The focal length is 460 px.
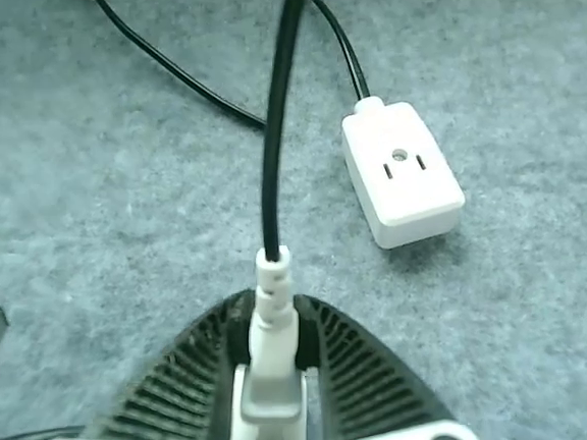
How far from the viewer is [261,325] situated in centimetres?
10.2

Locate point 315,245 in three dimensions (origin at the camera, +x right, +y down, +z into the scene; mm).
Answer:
(8, 9, 160)

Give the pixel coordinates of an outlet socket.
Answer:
[403,172]

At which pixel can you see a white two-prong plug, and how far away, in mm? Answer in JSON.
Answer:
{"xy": [271, 372], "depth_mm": 108}

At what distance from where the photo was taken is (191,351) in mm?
94

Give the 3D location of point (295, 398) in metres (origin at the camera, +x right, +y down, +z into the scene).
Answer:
(0.000, 0.043, 0.113)

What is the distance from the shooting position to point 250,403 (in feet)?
0.367

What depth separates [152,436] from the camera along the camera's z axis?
0.256 ft

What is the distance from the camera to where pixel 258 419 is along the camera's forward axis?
11.2cm

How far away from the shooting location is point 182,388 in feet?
0.285

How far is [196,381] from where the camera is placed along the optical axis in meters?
0.089

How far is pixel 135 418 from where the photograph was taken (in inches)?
3.15
